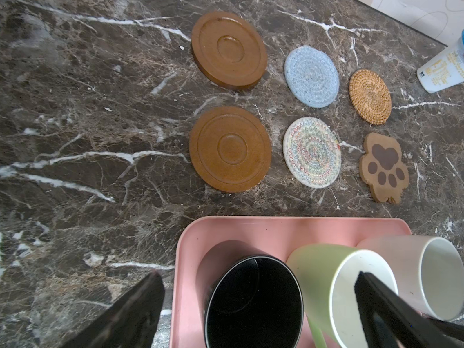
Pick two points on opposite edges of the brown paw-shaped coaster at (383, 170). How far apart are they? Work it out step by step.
Actual size ~ 12.0 cm
Edges: (382, 202), (386, 136)
Apparent size = sqrt((386 - 382)**2 + (202 - 136)**2) = 66 px
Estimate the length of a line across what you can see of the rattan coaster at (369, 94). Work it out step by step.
Actual size ~ 10.7 cm
Edges: (357, 70), (383, 123)
Apparent size = sqrt((383 - 357)**2 + (123 - 70)**2) = 59 px
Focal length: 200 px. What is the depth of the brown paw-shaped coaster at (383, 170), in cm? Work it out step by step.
Depth = focal length * actual size / apparent size = 200 * 12.0 / 66 = 36.4 cm
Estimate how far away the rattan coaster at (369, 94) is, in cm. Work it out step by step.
Depth = focal length * actual size / apparent size = 200 * 10.7 / 59 = 36.3 cm
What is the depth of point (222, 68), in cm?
27.0
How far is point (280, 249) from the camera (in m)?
0.264
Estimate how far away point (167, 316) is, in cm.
20.9
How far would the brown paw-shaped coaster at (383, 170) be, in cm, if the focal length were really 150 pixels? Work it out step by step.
Depth = focal length * actual size / apparent size = 150 * 12.0 / 66 = 27.3 cm
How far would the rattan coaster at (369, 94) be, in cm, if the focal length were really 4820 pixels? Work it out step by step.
Depth = focal length * actual size / apparent size = 4820 * 10.7 / 59 = 874.1 cm
